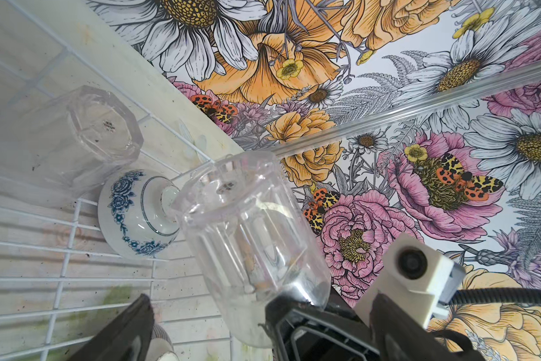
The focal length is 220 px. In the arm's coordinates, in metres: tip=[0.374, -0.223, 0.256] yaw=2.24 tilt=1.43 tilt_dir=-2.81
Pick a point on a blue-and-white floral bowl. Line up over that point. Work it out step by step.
Blue-and-white floral bowl: at (137, 224)
Going straight down, the gripper lands: left of the image
Offset right in the image: about 0.052 m
Offset up in the image: about 0.114 m
Image right, in the arm's axes = (cos(yaw), sin(yaw)) = (cos(2.24), sin(2.24)) = (-0.620, 0.784)
Image up, in the arm's axes = (-sin(yaw), cos(yaw)) = (-0.784, -0.620)
Move = offset right * image right + offset up * image up = 0.052 * (-0.620, 0.784) + 0.114 * (-0.784, -0.620) = (-0.122, -0.030) m
New position = tip + move = (0.374, -0.223) + (-0.122, -0.030) = (0.252, -0.253) m
Distance to move = sqrt((-0.122)^2 + (-0.030)^2) = 0.126 m
Lined up already (within 0.02 m)? 0.126 >= 0.02, so no
